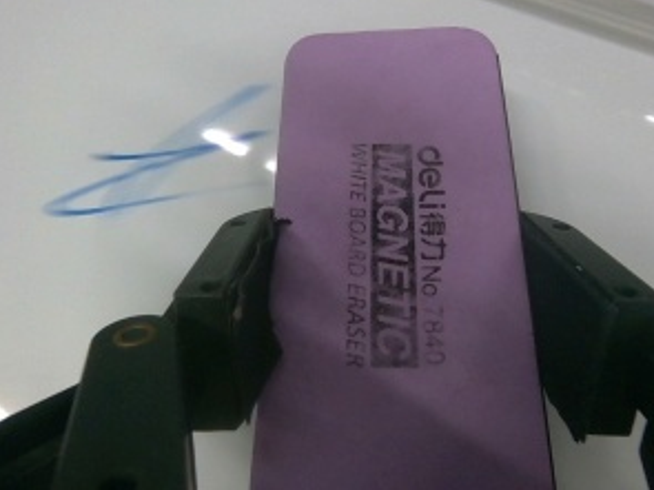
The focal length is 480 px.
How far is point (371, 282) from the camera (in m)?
0.083
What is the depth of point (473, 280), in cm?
8.2
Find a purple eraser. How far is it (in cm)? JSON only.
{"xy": [400, 409], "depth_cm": 7.5}
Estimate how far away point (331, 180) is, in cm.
9.0
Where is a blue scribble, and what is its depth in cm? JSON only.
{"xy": [129, 187], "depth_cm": 13.6}
